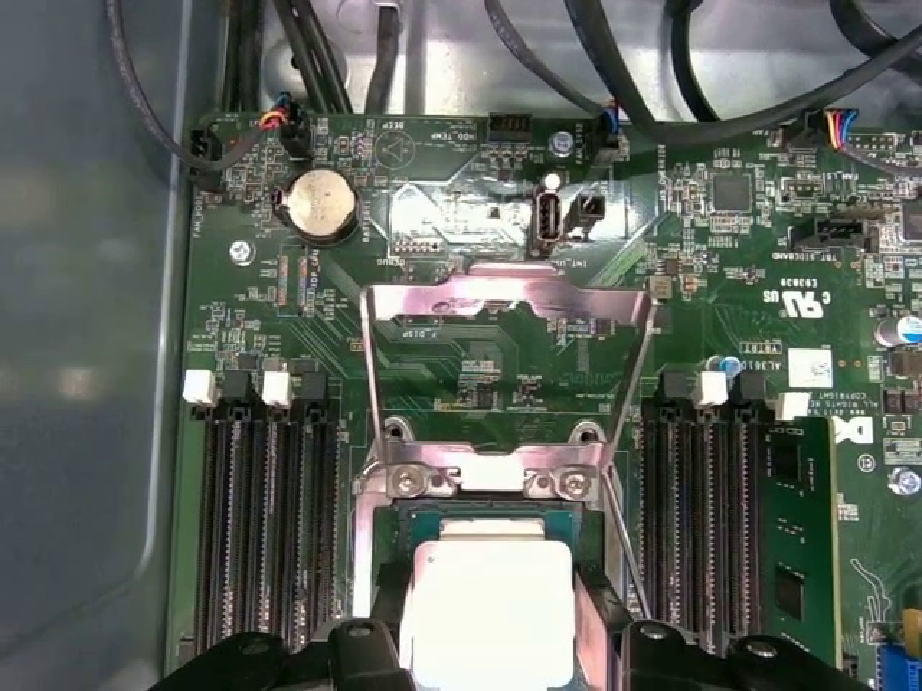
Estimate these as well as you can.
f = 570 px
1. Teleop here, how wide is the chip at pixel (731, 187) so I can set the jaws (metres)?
roughly 0.012 m
